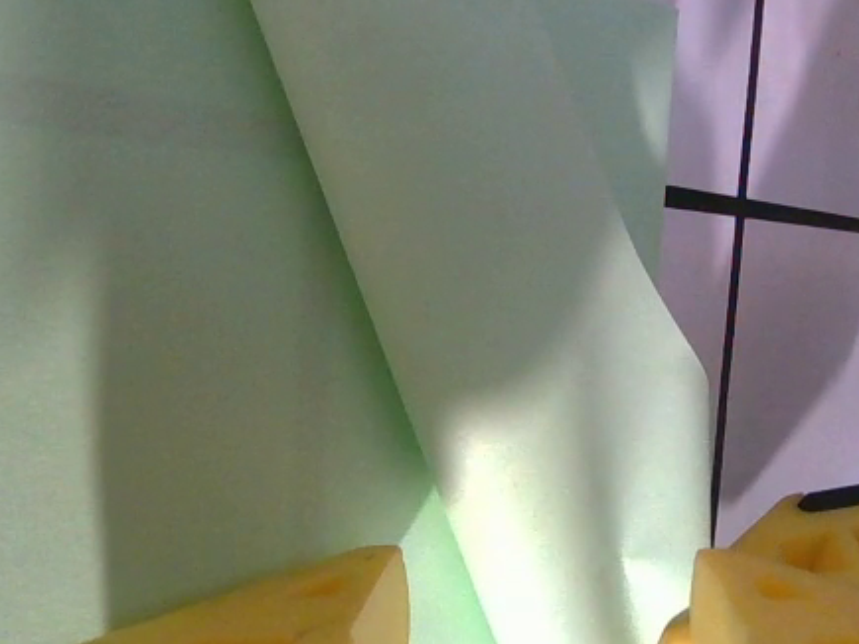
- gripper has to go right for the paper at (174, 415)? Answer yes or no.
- no
